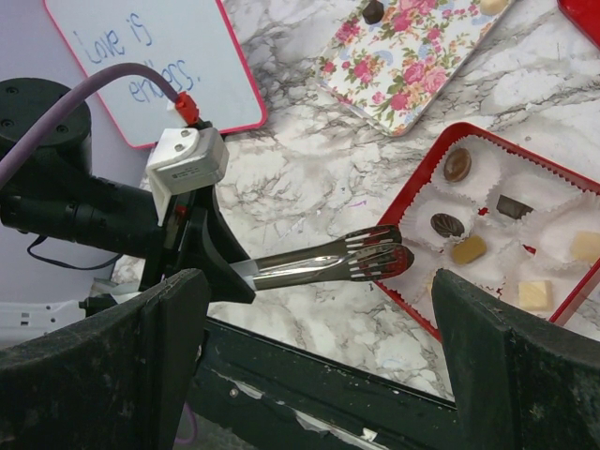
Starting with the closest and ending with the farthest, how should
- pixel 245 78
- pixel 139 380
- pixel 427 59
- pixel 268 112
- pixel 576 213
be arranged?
1. pixel 139 380
2. pixel 576 213
3. pixel 427 59
4. pixel 245 78
5. pixel 268 112

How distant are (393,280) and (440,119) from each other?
0.651 feet

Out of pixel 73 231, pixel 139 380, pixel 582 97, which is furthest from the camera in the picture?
pixel 582 97

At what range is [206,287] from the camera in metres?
0.155

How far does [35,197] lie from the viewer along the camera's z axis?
29.9 cm

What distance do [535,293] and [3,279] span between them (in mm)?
840

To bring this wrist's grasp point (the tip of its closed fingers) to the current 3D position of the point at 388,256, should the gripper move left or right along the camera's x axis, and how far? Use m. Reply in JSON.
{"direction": "right", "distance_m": 0.074}

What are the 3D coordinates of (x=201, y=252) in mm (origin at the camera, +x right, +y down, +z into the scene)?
(-79, 22, 335)

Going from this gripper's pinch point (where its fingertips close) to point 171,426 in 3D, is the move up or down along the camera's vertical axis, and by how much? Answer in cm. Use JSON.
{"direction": "down", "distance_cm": 3.8}

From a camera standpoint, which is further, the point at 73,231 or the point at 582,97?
the point at 582,97

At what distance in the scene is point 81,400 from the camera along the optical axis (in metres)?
0.079

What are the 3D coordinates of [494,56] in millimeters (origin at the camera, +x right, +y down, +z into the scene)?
(222, -192, 446)

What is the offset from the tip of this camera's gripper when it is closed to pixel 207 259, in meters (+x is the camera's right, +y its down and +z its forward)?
(-0.082, 0.008, 0.193)

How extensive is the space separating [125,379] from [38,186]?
244mm

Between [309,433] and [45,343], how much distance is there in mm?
442

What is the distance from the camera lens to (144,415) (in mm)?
104

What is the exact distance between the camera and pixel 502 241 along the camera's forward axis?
0.374m

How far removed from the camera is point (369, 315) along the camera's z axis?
46.0 cm

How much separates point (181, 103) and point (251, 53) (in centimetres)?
50.2

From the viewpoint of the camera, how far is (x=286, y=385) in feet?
1.660

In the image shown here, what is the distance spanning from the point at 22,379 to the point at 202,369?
1.893 feet

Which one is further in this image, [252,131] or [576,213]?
[252,131]

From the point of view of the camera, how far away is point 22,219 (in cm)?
31.0

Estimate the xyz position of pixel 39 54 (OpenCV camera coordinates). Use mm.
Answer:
(-466, -306, 766)

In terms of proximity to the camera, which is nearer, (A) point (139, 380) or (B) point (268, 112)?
(A) point (139, 380)

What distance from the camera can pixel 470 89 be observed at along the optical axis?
1.493 feet

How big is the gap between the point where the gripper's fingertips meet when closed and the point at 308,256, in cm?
25.0
